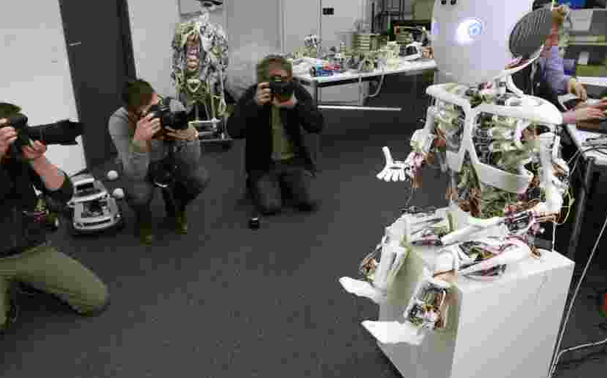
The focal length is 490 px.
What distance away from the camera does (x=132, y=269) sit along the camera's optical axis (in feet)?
8.18

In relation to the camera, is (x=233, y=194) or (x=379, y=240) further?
(x=233, y=194)

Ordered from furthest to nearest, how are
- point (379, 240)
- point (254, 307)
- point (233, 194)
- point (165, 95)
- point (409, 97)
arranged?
1. point (409, 97)
2. point (165, 95)
3. point (233, 194)
4. point (379, 240)
5. point (254, 307)

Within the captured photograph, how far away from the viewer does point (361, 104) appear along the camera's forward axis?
18.3ft

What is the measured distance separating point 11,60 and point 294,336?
2.44 metres

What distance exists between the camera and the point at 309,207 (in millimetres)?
3088

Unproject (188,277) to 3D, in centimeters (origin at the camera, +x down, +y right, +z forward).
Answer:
(44, -57, 242)

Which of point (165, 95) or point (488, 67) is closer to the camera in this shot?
point (488, 67)

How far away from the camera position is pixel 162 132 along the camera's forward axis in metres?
2.61

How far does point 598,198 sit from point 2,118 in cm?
332

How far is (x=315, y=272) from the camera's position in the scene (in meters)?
2.44

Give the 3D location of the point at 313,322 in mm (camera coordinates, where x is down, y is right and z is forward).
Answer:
(563, 43, 2091)

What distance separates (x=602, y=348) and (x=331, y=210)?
159cm

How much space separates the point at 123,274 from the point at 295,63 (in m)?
2.44

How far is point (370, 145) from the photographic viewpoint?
14.0 ft

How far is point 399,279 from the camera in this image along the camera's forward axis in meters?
1.67

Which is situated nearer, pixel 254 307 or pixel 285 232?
pixel 254 307

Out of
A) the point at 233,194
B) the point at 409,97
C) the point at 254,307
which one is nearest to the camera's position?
the point at 254,307

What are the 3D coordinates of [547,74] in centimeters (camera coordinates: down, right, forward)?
(-62, 132, 268)

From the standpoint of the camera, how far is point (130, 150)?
2610 millimetres

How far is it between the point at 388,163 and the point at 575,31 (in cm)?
423

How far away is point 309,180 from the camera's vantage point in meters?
3.44

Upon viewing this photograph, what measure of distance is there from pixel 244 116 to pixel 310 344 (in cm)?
144
